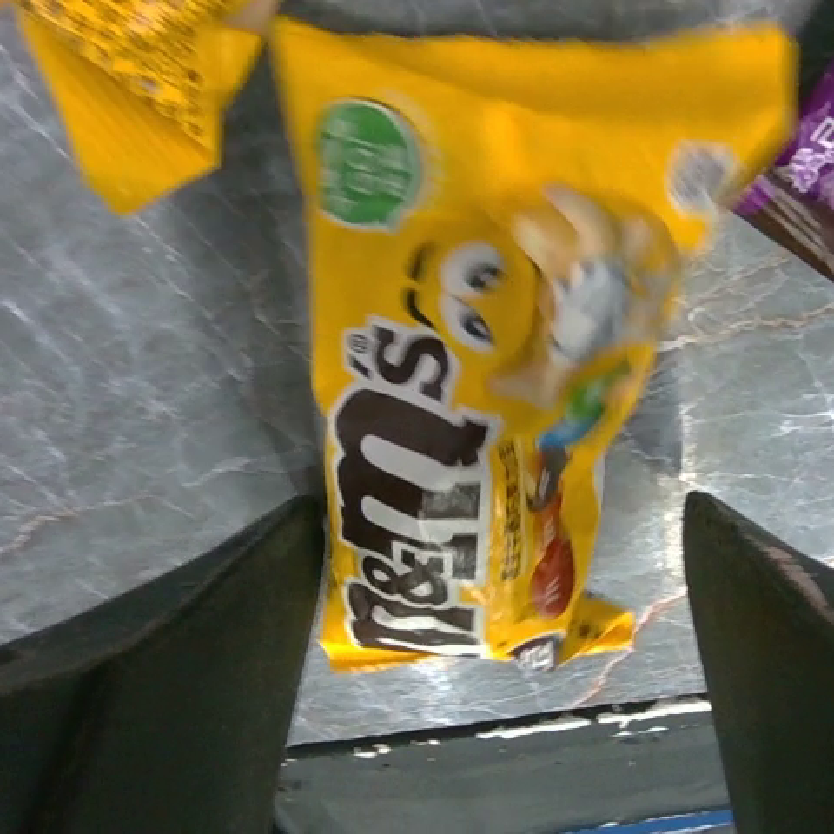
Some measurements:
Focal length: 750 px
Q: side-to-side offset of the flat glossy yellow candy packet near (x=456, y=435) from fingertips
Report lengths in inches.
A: 0.2 inches left
